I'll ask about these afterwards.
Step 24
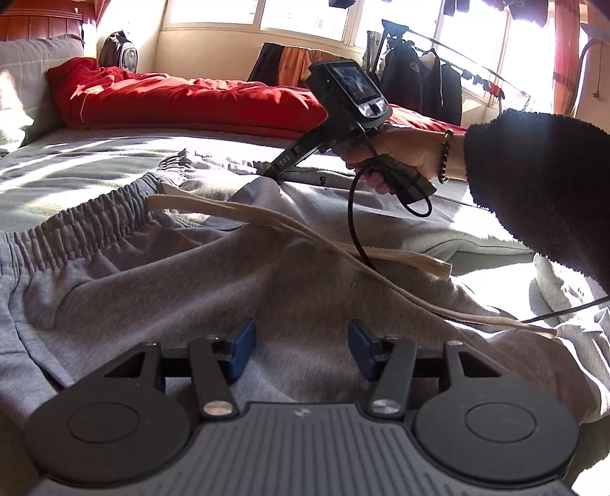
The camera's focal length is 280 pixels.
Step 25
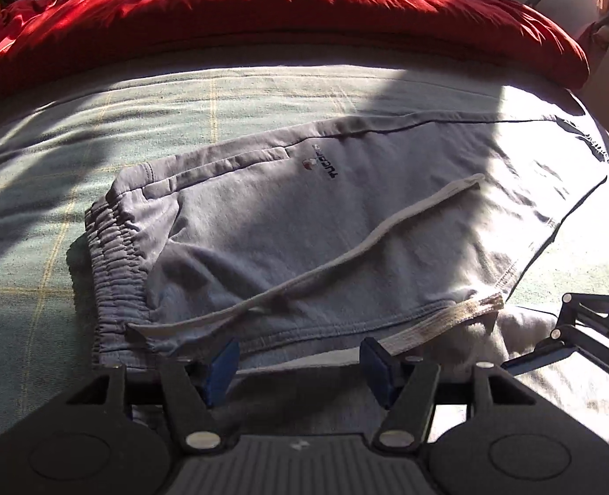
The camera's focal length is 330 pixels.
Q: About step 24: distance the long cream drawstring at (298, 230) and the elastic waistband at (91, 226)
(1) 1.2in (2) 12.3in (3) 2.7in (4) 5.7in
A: (4) 5.7in
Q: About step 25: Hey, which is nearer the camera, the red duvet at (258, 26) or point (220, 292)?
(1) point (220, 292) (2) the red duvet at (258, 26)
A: (1) point (220, 292)
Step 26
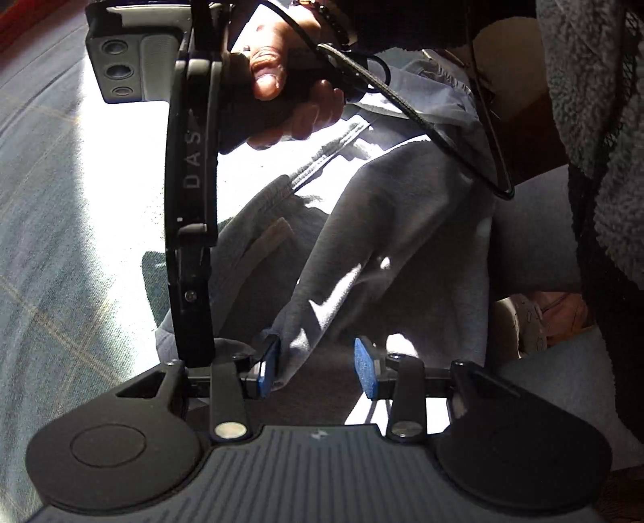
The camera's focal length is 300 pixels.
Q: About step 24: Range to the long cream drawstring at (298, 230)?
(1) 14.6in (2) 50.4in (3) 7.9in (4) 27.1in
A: (3) 7.9in
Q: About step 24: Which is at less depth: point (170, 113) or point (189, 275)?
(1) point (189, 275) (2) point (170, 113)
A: (1) point (189, 275)
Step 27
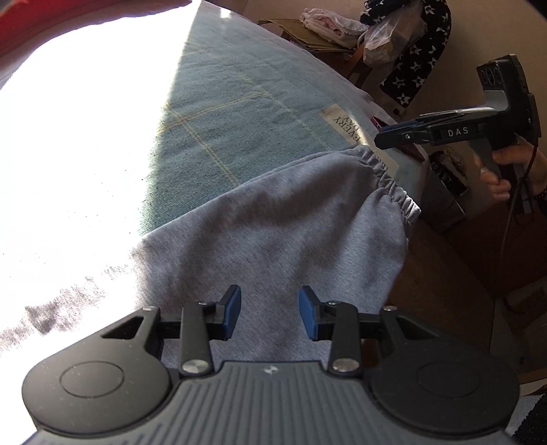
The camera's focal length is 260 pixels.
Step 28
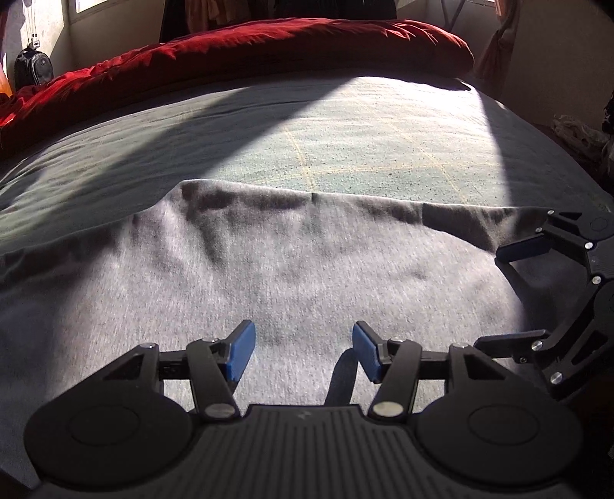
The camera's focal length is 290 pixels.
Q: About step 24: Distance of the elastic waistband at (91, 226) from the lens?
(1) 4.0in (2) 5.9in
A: (2) 5.9in
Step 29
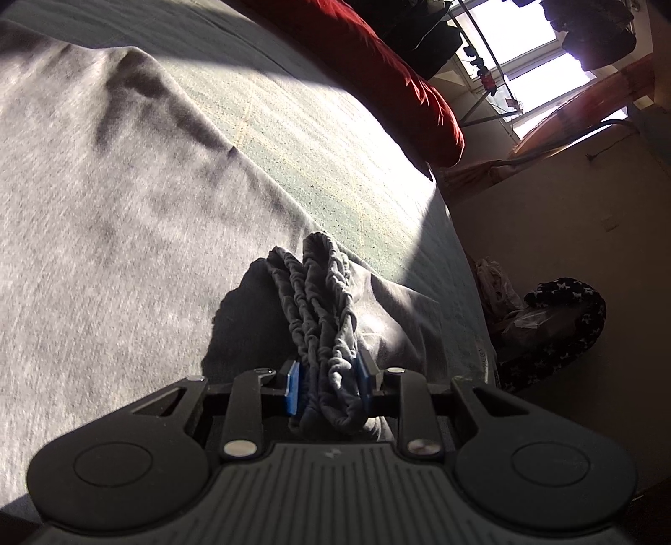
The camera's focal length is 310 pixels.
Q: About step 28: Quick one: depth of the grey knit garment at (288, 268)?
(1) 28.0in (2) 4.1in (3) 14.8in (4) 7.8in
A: (4) 7.8in
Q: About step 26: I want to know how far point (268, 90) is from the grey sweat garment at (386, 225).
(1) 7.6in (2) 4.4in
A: (2) 4.4in
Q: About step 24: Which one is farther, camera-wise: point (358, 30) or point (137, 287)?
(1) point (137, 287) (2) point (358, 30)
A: (2) point (358, 30)
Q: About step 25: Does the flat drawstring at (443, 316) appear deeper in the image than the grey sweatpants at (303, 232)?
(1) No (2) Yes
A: (1) No
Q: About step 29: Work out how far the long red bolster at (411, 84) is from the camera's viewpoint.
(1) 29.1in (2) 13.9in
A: (1) 29.1in
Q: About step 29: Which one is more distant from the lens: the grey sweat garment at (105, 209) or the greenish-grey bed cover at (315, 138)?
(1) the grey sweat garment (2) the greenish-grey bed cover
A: (2) the greenish-grey bed cover
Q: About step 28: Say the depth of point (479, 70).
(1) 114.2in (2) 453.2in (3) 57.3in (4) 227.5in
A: (3) 57.3in
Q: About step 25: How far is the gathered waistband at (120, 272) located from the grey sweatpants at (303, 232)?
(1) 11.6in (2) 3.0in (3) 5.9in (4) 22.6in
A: (3) 5.9in
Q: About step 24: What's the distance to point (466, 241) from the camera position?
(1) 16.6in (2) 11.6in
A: (2) 11.6in
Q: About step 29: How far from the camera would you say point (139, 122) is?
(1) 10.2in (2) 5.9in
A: (2) 5.9in
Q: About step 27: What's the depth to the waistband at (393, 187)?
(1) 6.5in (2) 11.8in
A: (2) 11.8in
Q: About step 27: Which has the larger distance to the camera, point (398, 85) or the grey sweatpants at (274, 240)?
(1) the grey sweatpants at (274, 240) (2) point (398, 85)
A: (2) point (398, 85)
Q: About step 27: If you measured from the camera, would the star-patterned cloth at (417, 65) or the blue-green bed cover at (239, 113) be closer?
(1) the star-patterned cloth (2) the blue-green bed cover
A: (2) the blue-green bed cover
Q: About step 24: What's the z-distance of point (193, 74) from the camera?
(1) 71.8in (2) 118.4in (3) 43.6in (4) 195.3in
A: (1) 71.8in
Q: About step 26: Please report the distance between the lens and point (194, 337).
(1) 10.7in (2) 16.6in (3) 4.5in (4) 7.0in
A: (3) 4.5in
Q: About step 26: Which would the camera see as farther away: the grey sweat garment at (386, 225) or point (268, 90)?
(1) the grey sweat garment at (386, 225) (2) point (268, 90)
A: (1) the grey sweat garment at (386, 225)
